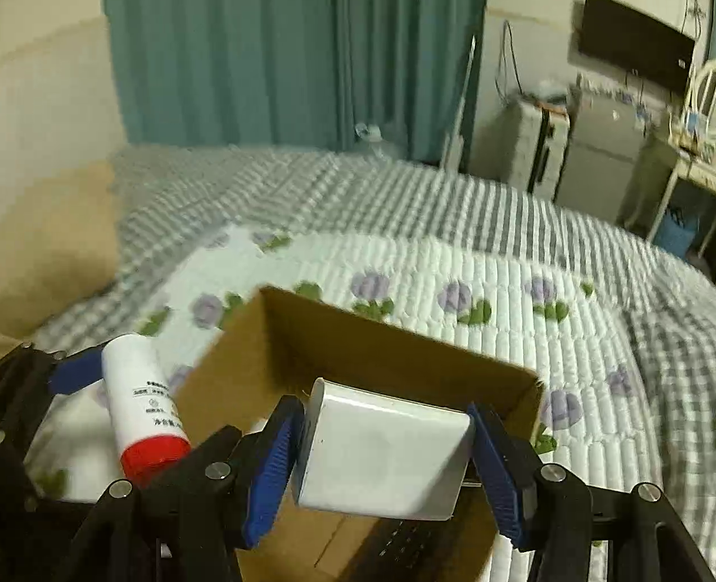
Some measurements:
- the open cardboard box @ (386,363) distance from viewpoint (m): 0.255
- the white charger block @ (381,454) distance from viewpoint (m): 0.091
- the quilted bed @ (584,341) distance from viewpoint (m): 0.307
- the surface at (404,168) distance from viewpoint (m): 0.568
